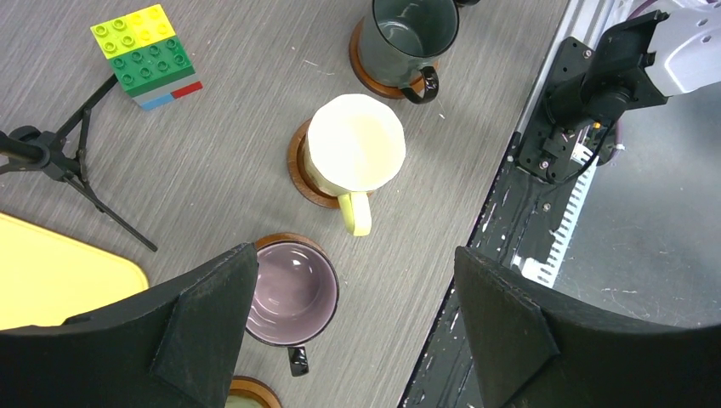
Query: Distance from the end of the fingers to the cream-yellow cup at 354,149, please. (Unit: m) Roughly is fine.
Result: 0.17 meters
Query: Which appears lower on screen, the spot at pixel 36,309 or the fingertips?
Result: the spot at pixel 36,309
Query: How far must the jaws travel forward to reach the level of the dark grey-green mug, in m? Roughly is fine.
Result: 0.36 meters
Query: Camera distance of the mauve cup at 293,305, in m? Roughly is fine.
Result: 0.37 meters
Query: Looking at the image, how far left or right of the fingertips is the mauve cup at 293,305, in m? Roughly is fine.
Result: left by 0.07 meters
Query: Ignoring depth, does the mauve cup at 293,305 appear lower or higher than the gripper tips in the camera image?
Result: lower
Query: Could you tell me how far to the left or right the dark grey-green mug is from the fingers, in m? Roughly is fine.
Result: right by 0.06 meters
